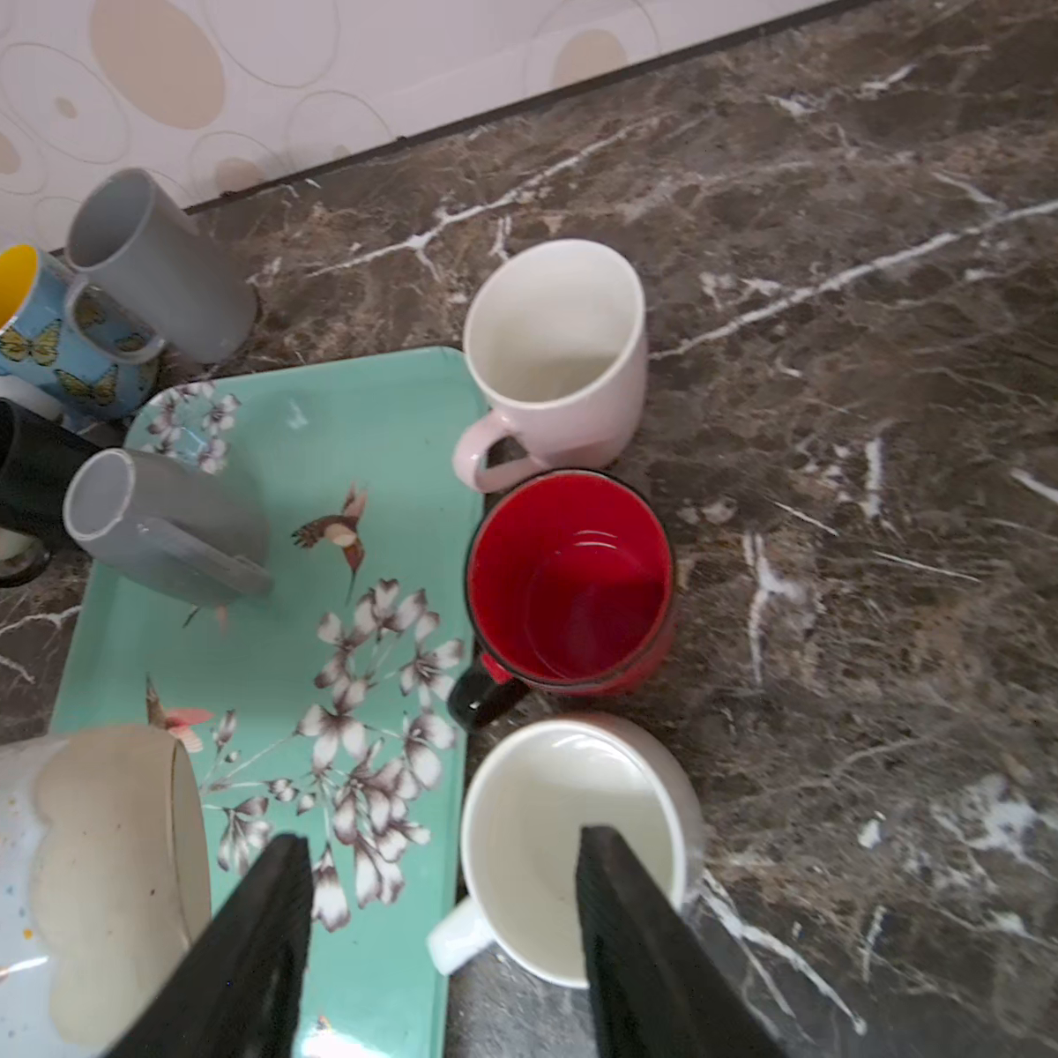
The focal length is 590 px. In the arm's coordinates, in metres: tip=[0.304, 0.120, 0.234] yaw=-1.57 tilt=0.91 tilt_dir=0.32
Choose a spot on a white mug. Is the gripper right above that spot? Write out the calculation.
White mug: at (583, 769)
Where the gripper would land: (615, 809)
Offset right in the picture: about -0.001 m
Offset up in the picture: about 0.016 m
Picture right, in the arm's axes = (cos(yaw), sin(yaw)) = (cos(-1.57), sin(-1.57)) = (0.001, -1.000)
Picture up, in the arm's axes = (-sin(yaw), cos(yaw)) = (1.000, 0.001)
Move = offset right * picture right + offset up * picture up = -0.001 * (0.001, -1.000) + 0.016 * (1.000, 0.001) = (0.016, 0.001) m
Goal = tip + move = (0.304, 0.120) + (0.016, 0.001) = (0.320, 0.121) m
Distance to move = sqrt(0.016^2 + 0.001^2) = 0.016 m
Lined up (within 0.02 m)? 0.016 < 0.02, so yes
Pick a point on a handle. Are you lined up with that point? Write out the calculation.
Handle: at (488, 431)
Where the gripper would land: (615, 809)
Offset right in the picture: about -0.031 m
Offset up in the picture: about 0.152 m
Picture right, in the arm's axes = (cos(yaw), sin(yaw)) = (cos(-1.57), sin(-1.57)) = (0.001, -1.000)
Picture up, in the arm's axes = (-sin(yaw), cos(yaw)) = (1.000, 0.001)
Move = offset right * picture right + offset up * picture up = -0.031 * (0.001, -1.000) + 0.152 * (1.000, 0.001) = (0.152, 0.031) m
Goal = tip + move = (0.304, 0.120) + (0.152, 0.031) = (0.456, 0.151) m
Distance to move = sqrt(0.152^2 + 0.031^2) = 0.155 m
Lined up (within 0.02 m)? 0.155 >= 0.02, so no
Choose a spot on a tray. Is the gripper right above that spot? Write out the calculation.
Tray: at (331, 443)
Where the gripper would land: (615, 809)
Offset right in the picture: about -0.172 m
Offset up in the picture: about 0.217 m
Picture right, in the arm's axes = (cos(yaw), sin(yaw)) = (cos(-1.57), sin(-1.57)) = (0.001, -1.000)
Picture up, in the arm's axes = (-sin(yaw), cos(yaw)) = (1.000, 0.001)
Move = offset right * picture right + offset up * picture up = -0.172 * (0.001, -1.000) + 0.217 * (1.000, 0.001) = (0.217, 0.172) m
Goal = tip + move = (0.304, 0.120) + (0.217, 0.172) = (0.521, 0.292) m
Distance to move = sqrt(0.217^2 + 0.172^2) = 0.277 m
Lined up (within 0.02 m)? 0.277 >= 0.02, so no
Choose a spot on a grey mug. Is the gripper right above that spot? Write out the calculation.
Grey mug: at (137, 251)
Where the gripper would land: (615, 809)
Offset right in the picture: about -0.264 m
Offset up in the picture: about 0.315 m
Picture right, in the arm's axes = (cos(yaw), sin(yaw)) = (cos(-1.57), sin(-1.57)) = (0.001, -1.000)
Picture up, in the arm's axes = (-sin(yaw), cos(yaw)) = (1.000, 0.001)
Move = offset right * picture right + offset up * picture up = -0.264 * (0.001, -1.000) + 0.315 * (1.000, 0.001) = (0.315, 0.264) m
Goal = tip + move = (0.304, 0.120) + (0.315, 0.264) = (0.619, 0.384) m
Distance to move = sqrt(0.315^2 + 0.264^2) = 0.411 m
Lined up (within 0.02 m)? 0.411 >= 0.02, so no
